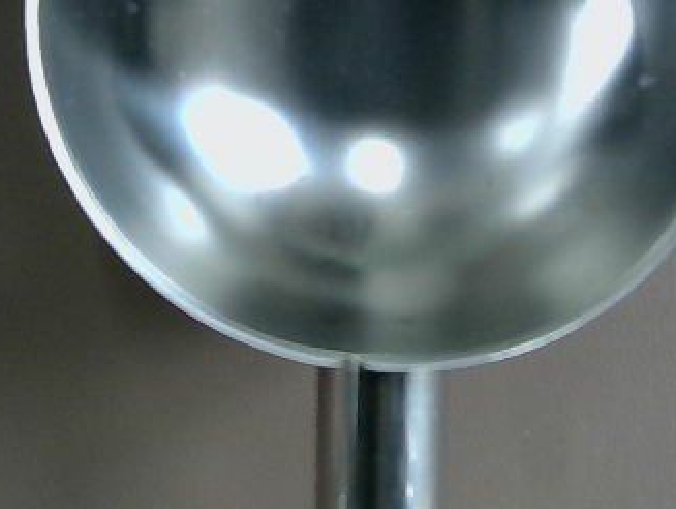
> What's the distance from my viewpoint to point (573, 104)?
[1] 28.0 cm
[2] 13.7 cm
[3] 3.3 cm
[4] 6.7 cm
[2] 13.7 cm
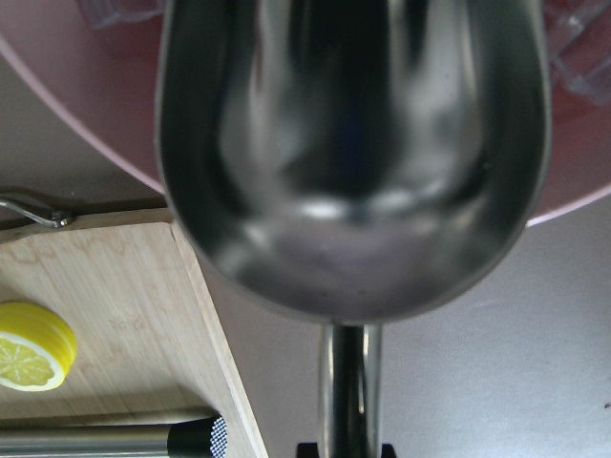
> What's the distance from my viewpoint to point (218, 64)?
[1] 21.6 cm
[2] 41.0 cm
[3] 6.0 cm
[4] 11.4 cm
[4] 11.4 cm
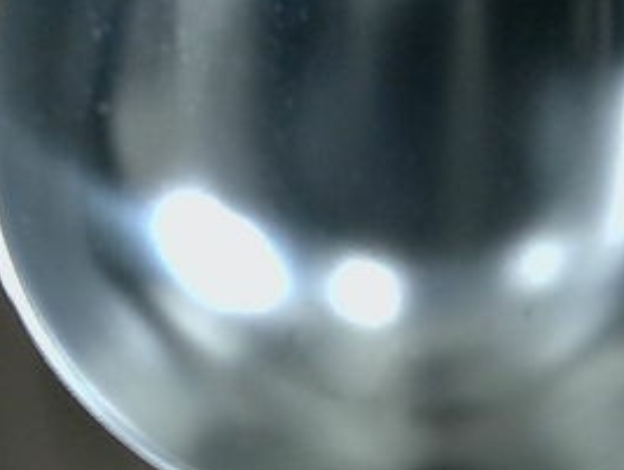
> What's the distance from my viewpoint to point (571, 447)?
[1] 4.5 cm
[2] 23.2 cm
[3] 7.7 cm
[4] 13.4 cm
[4] 13.4 cm
